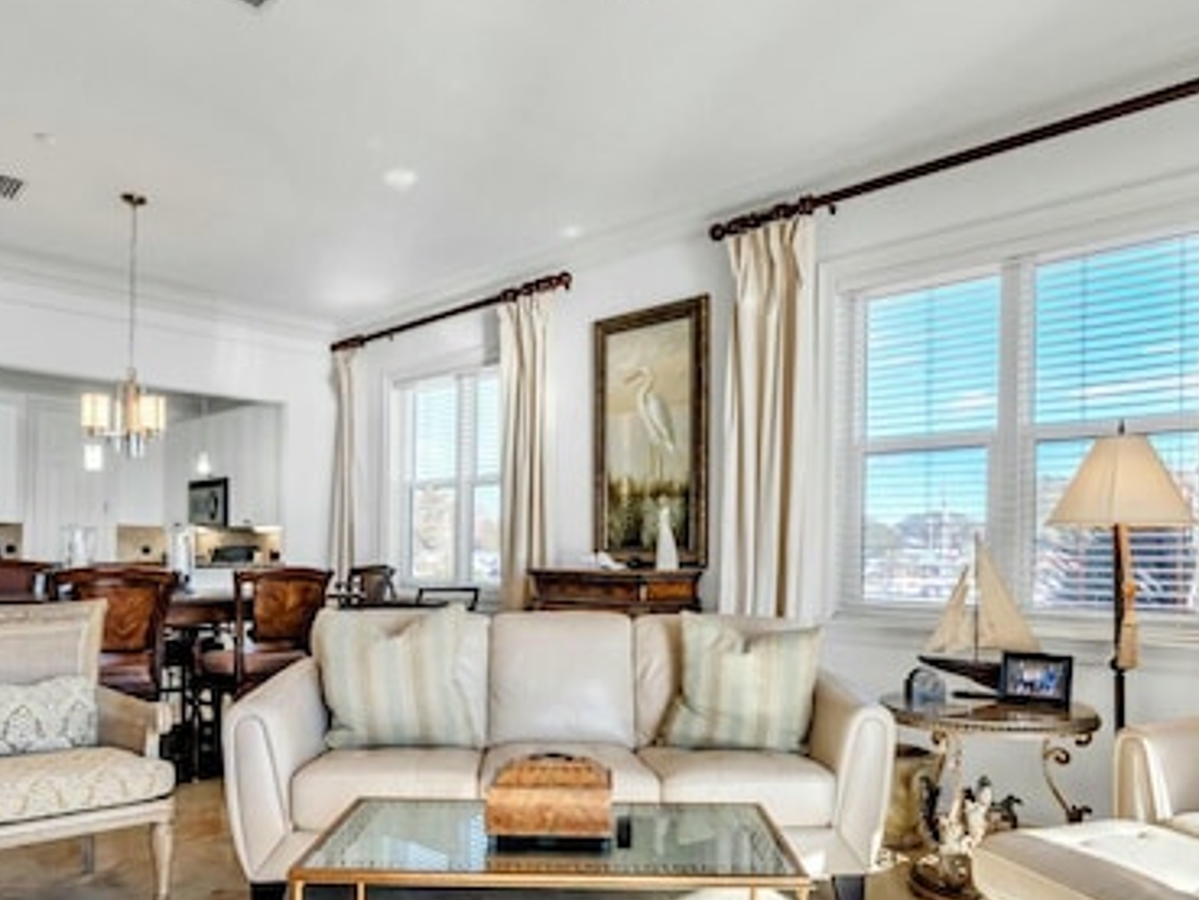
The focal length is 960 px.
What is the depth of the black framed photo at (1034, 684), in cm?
308.2
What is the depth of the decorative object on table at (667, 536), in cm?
464.1
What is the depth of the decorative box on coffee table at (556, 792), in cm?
209.4
